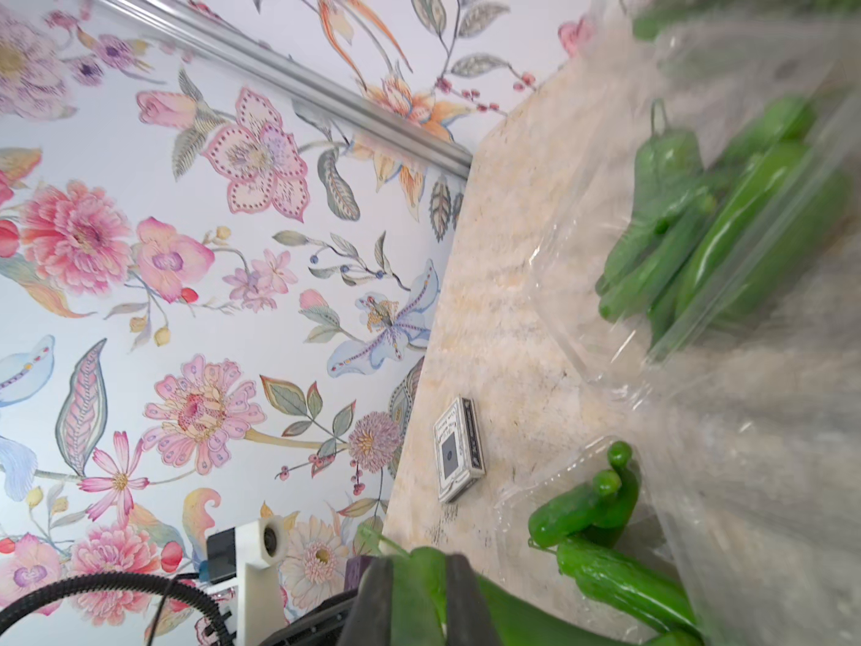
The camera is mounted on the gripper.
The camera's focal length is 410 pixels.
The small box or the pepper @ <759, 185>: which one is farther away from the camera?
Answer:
the small box
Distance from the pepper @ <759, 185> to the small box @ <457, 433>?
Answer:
12.1 inches
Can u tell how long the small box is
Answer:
3.6 inches
